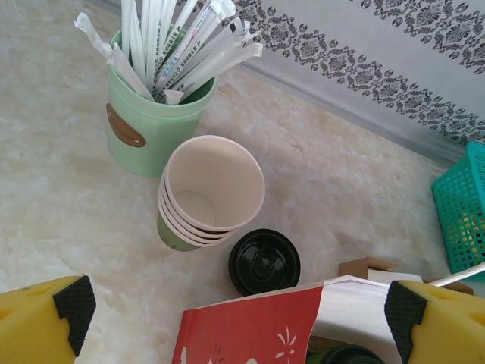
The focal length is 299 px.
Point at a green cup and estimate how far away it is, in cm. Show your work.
Position in the image: (147, 129)
Edge pixels: (106, 120), (196, 129)
Size in pixels = √((196 - 106)² + (129 - 120)²) = 90 px
True size ≈ 9.8 cm
Depth = focal length · true size / size in pixels = 299 · 9.8 / 90 = 32.6 cm
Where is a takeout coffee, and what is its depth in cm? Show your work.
Position in the image: (264, 261)
Edge pixels: (228, 267), (297, 253)
Size in pixels = √((297 - 228)² + (267 - 253)²) = 70 px
True size ≈ 9.3 cm
Depth = focal length · true size / size in pixels = 299 · 9.3 / 70 = 39.7 cm
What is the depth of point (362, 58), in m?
0.521
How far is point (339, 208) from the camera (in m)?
0.497
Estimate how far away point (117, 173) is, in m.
0.384
